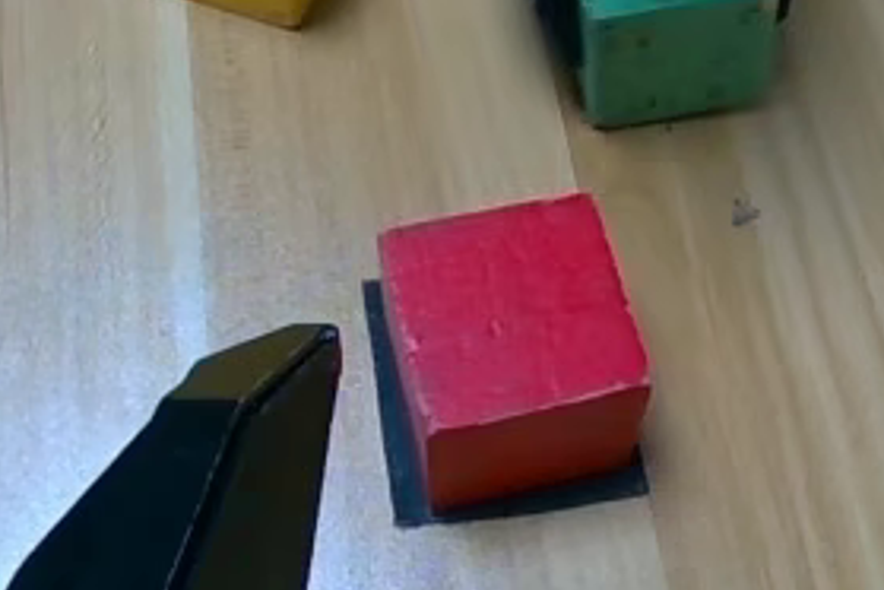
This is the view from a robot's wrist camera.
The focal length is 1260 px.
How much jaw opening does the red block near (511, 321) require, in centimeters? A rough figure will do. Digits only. 4
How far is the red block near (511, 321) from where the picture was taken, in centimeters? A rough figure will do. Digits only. 22
